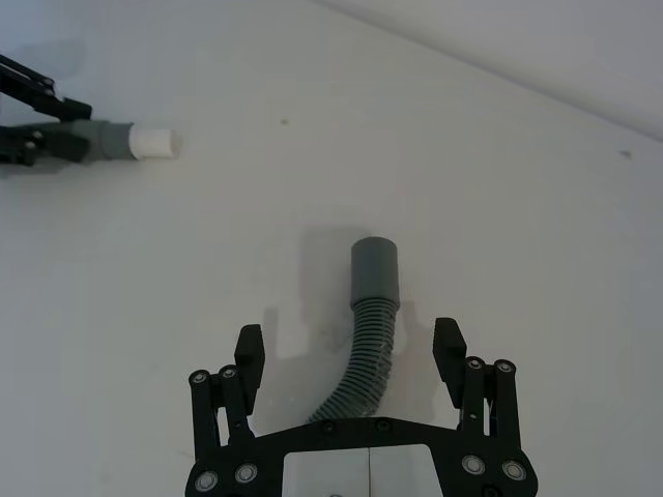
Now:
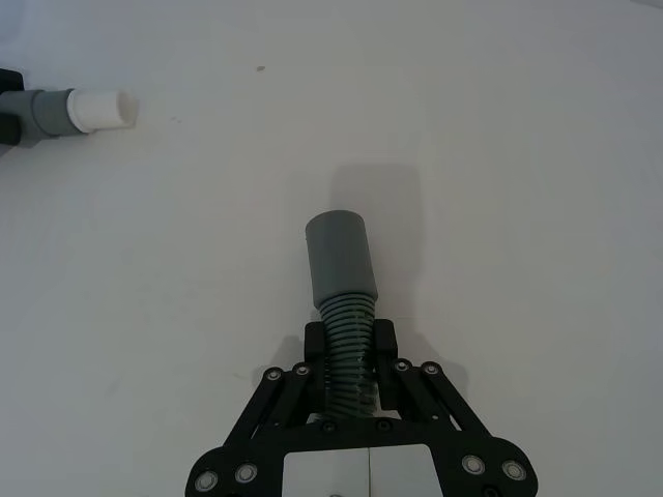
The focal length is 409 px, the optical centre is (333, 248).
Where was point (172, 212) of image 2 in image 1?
[209, 230]
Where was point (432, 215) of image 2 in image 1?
[418, 251]
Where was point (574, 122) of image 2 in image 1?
[527, 191]
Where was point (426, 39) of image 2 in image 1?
[418, 116]
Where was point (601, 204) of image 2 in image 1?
[544, 253]
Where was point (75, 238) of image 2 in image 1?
[124, 244]
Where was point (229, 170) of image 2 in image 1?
[258, 201]
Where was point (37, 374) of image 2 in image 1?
[90, 351]
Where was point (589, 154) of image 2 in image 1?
[537, 216]
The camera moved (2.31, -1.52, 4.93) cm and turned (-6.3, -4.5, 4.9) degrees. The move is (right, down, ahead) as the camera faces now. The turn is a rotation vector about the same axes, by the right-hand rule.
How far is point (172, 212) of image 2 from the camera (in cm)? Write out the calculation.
In image 1: (209, 230)
Lens distortion: small
With the camera's turn undone = (209, 230) rotated by (6.3, 4.5, -4.9) degrees = (239, 195)
Parallax in x = 239 − 172 = 67 px
Pixels from centre = 239 − 333 = -94 px
Depth = (focal length × move right − pixels from centre × move ahead) / parallax = (409 × 2.31 − (-94) × 4.93) / 67 = (944.79 − (-463.42)) / 67 = 1408.21 / 67 = 21.0 cm
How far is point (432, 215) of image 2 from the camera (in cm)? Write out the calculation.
In image 1: (418, 251)
Lens distortion: small
With the camera's turn undone = (418, 251) rotated by (6.3, 4.5, -4.9) degrees = (451, 197)
Parallax in x = 451 − 432 = 19 px
Pixels from centre = 451 − 333 = 118 px
Depth = (focal length × move right − pixels from centre × move ahead) / parallax = (409 × 2.31 − 118 × 4.93) / 19 = (944.79 − 581.74) / 19 = 363.05 / 19 = 19.1 cm
